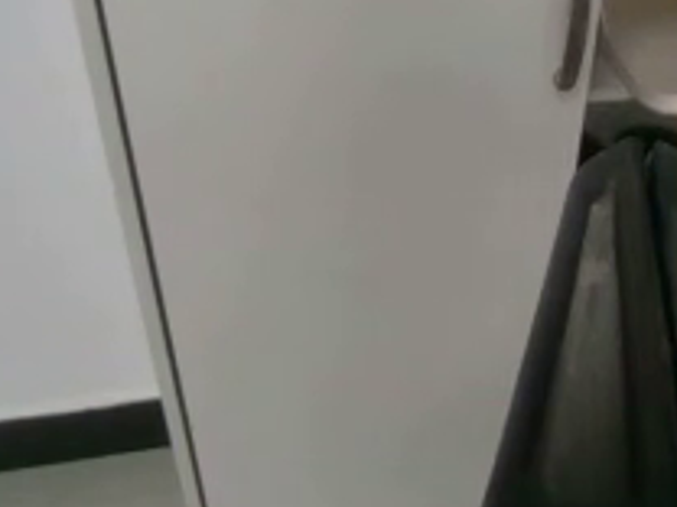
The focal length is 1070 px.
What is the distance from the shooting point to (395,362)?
2.327ft

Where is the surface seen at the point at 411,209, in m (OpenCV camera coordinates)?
(0.044, -0.025, 0.618)

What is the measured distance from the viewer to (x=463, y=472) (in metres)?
0.82

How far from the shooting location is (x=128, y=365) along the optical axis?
3.544ft

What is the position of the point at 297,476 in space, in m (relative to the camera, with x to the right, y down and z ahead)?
(-0.025, 0.156, 0.780)

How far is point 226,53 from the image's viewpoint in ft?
1.74

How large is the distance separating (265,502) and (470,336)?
204 millimetres

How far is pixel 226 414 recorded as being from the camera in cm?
71.5

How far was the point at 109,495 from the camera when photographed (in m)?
1.14

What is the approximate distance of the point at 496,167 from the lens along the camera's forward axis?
1.989 feet

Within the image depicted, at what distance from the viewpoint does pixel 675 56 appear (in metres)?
0.67

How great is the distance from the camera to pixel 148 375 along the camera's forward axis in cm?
110.6

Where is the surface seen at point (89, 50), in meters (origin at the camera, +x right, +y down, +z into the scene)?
(-0.108, -0.092, 0.514)
